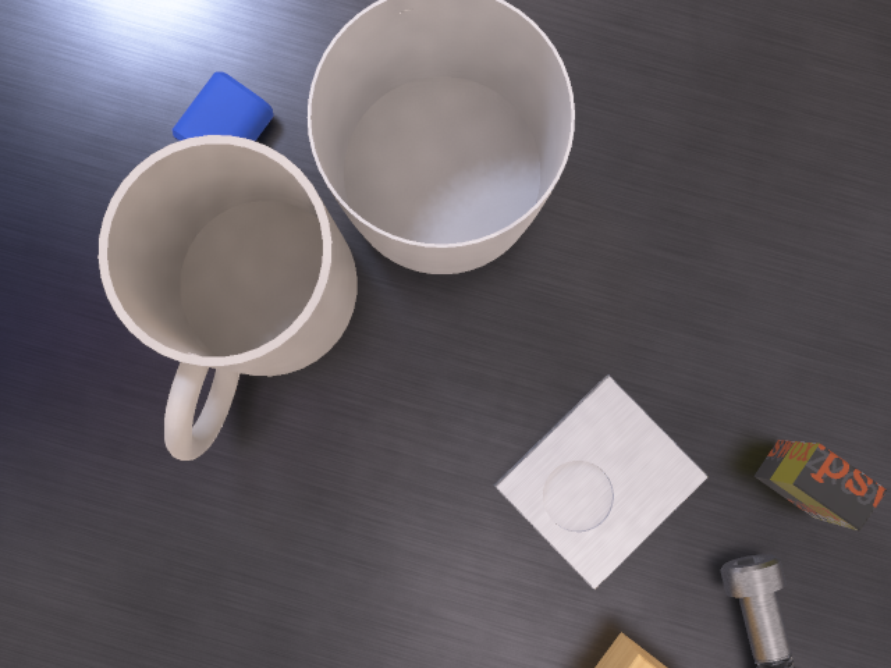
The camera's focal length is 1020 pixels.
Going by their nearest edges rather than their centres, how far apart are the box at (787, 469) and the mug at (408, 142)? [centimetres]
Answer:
about 14.0cm
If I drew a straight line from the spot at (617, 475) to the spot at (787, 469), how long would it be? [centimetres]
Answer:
about 6.8cm
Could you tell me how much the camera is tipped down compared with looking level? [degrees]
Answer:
about 86°
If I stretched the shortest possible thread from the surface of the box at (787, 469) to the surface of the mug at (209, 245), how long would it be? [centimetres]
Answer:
about 18.8cm
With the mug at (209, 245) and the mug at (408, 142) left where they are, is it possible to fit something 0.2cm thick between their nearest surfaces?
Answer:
yes
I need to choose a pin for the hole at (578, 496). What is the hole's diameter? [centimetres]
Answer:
about 3.0cm
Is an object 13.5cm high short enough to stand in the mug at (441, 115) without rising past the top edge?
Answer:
no
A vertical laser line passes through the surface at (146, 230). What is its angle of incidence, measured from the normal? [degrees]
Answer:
about 90°
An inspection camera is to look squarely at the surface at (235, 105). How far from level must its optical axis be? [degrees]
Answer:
about 90°
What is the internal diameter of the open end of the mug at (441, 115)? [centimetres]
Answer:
about 9.1cm
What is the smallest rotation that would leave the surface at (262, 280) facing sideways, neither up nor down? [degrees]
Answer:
about 90°
